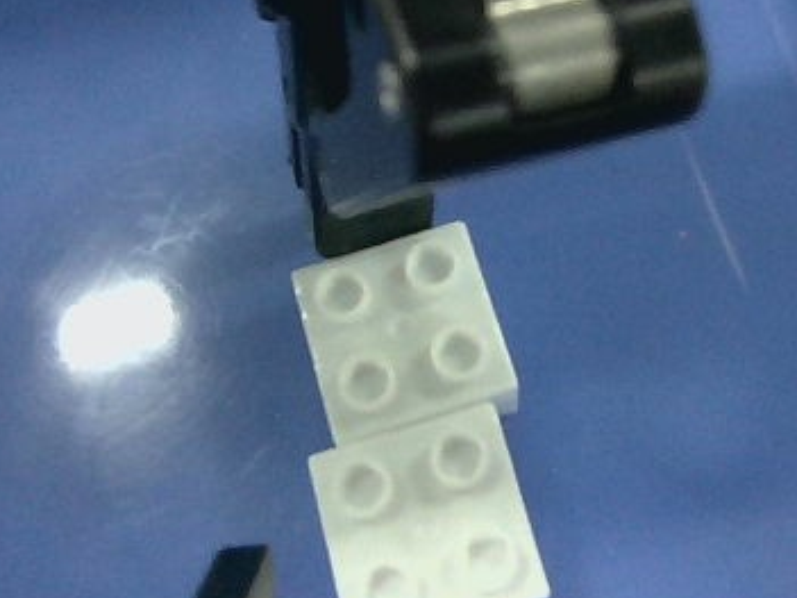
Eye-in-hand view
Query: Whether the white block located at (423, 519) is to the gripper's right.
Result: No
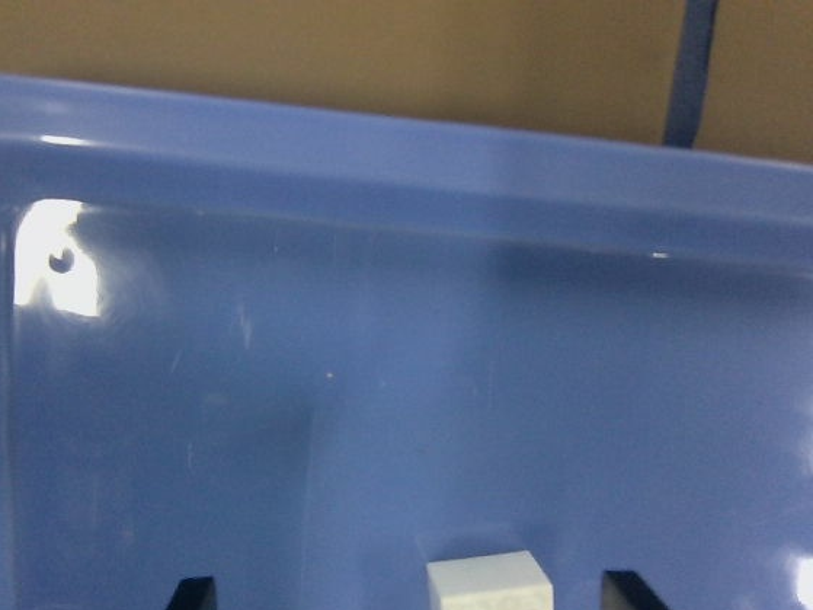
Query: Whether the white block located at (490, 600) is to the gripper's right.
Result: Yes
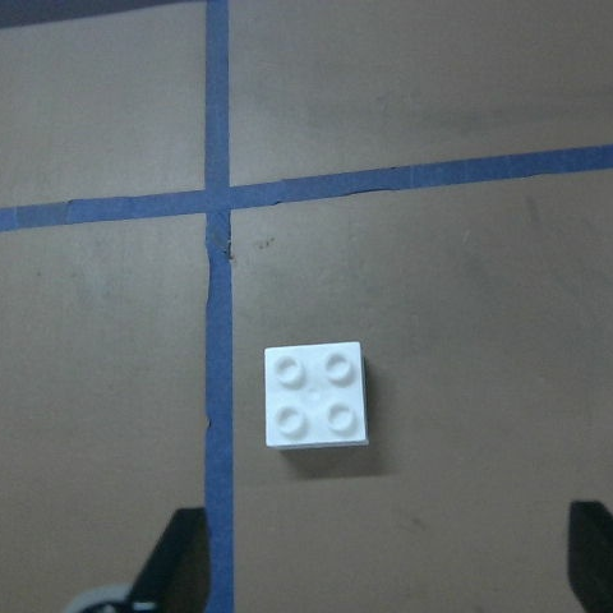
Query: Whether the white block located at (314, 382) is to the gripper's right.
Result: No
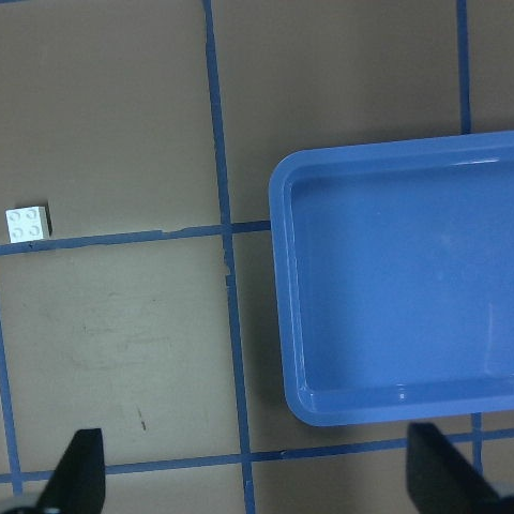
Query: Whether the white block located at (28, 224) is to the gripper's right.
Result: No
